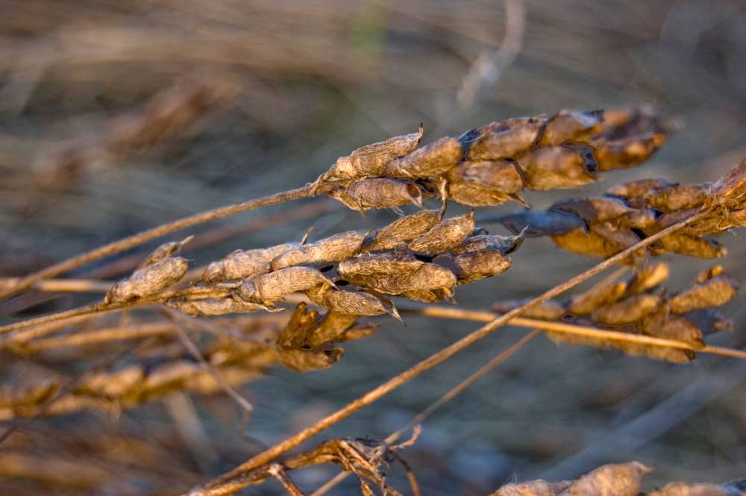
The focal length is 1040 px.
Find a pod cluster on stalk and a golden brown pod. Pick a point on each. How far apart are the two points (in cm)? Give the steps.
Pod cluster on stalk: pixel (494, 159), depth ≈ 15.1 cm
Golden brown pod: pixel (321, 250), depth ≈ 15.9 cm
Offset across the image ≈ 2.9 cm
Depth offset = 15.9 - 15.1 = 0.8 cm
Straight-line distance = √(offset across the image² + depth offset²) = √(2.9² + 0.8²) = 3.0 cm
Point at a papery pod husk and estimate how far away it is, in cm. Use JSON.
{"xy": [215, 306], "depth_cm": 16.4}
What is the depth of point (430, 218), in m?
0.156
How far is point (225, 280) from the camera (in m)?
0.167
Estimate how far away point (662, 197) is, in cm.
16.7
